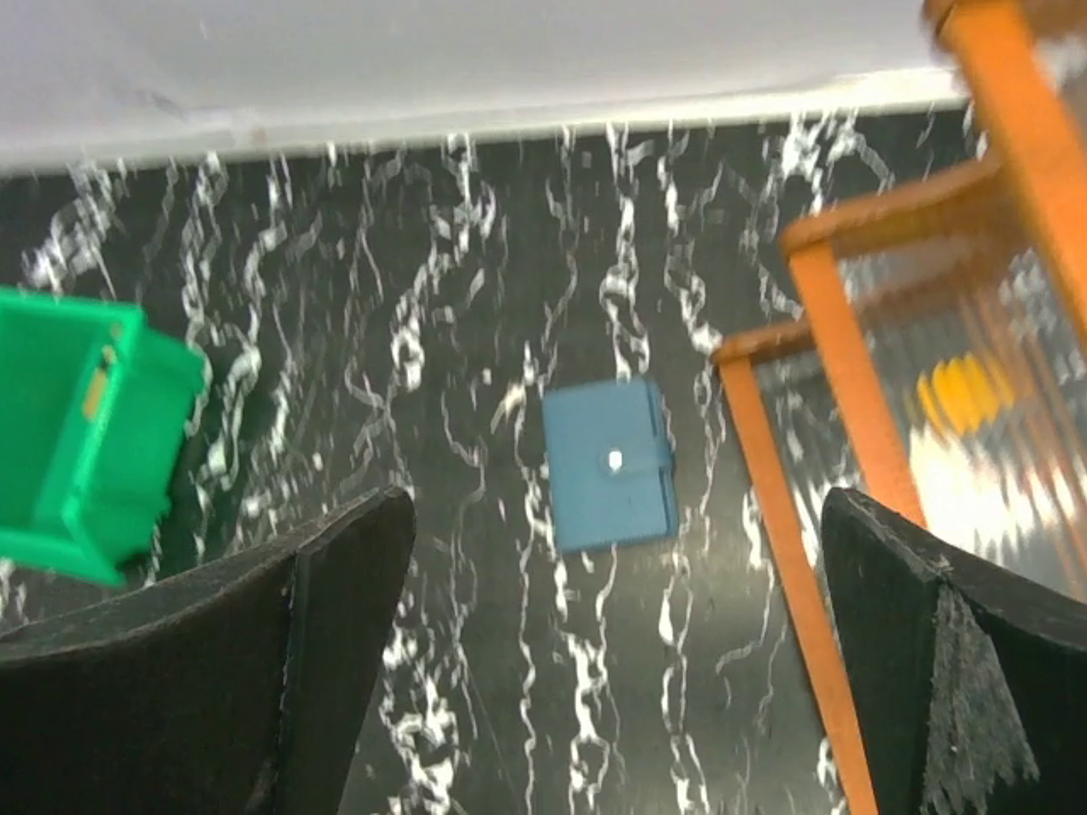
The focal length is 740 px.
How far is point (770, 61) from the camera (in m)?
0.520
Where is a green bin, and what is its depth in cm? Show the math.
Pixel: (80, 386)
Endpoints: (22, 562), (103, 302)
Apparent size = √((103 − 22)² + (562 − 302)²) = 272 px
Physical size ≈ 18.6 cm
Distance = focal length × physical size / apparent size = 740 × 18.6 / 272 = 50.6 cm
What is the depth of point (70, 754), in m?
0.061
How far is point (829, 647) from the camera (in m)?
0.428
